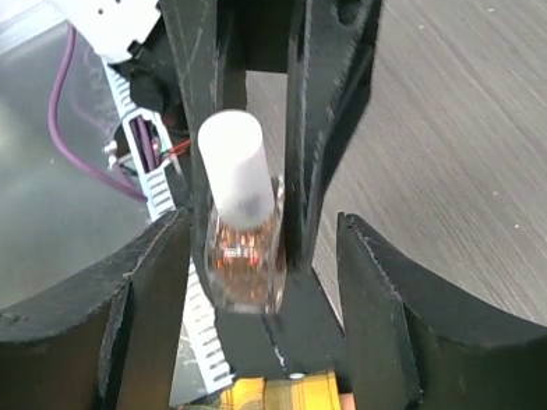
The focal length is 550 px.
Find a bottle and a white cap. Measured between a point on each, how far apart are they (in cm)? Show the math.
Bottle: pixel (244, 244), depth ≈ 14.7 cm
White cap: pixel (229, 137), depth ≈ 12.7 cm
Offset in the image plane ≈ 2.8 cm
Depth offset = 14.7 - 12.7 = 2.0 cm
Distance = √(offset in the image plane² + depth offset²) = √(2.8² + 2.0²) = 3.4 cm
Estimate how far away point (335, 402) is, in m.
0.39
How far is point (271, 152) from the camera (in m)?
0.56
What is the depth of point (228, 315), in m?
0.49
